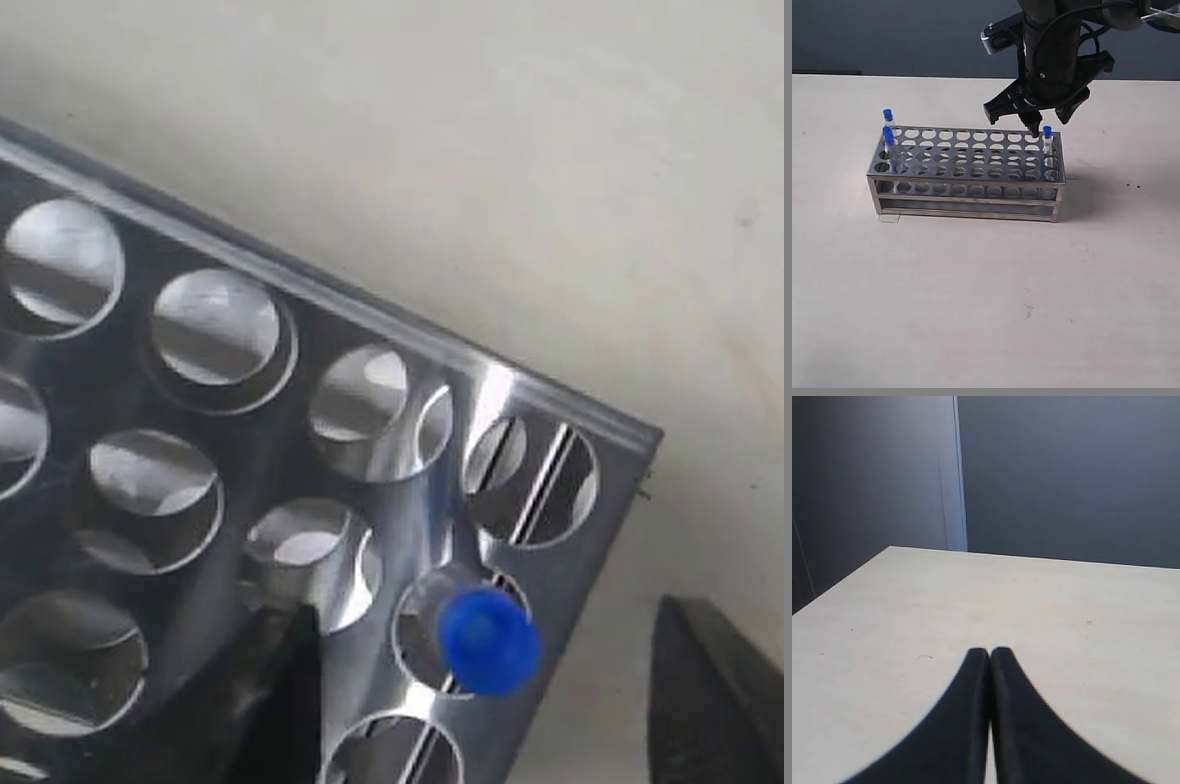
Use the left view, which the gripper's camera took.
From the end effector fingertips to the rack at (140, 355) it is 2.7 inches.
